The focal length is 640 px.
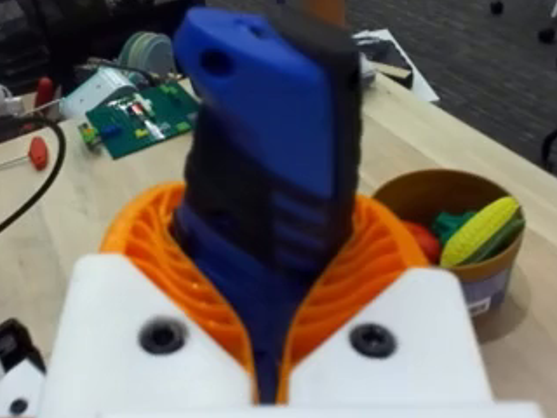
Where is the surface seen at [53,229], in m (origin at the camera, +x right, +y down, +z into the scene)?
(-0.282, 0.025, 0.786)

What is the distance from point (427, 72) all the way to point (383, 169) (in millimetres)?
2069

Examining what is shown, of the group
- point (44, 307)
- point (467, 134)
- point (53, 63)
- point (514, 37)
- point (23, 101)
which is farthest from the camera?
point (514, 37)

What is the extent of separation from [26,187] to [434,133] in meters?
0.558

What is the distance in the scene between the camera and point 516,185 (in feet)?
2.443

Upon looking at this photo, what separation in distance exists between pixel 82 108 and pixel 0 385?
75.7cm

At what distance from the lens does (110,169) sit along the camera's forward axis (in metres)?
0.877

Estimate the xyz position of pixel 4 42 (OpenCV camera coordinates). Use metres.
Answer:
(-1.225, -0.743, 2.749)

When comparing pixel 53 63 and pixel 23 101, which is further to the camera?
pixel 53 63

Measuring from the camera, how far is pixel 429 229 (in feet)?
2.129

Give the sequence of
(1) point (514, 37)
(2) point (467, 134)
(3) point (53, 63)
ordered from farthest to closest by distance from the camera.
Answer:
(1) point (514, 37), (3) point (53, 63), (2) point (467, 134)

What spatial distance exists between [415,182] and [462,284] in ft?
0.396

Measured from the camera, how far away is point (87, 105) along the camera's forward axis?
3.512 feet

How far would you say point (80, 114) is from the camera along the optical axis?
106.0cm

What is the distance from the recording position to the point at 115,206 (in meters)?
0.810

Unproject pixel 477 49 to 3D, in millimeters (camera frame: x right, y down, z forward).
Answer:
(885, -711, 2840)

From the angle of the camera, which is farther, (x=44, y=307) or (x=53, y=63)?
(x=53, y=63)

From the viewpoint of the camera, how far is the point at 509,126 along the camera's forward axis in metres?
2.360

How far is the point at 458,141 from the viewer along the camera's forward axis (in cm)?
82.6

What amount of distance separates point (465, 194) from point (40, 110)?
0.850m

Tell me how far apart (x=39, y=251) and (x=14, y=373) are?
1.285 ft

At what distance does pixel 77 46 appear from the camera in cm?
234.5

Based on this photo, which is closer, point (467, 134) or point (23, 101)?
point (467, 134)
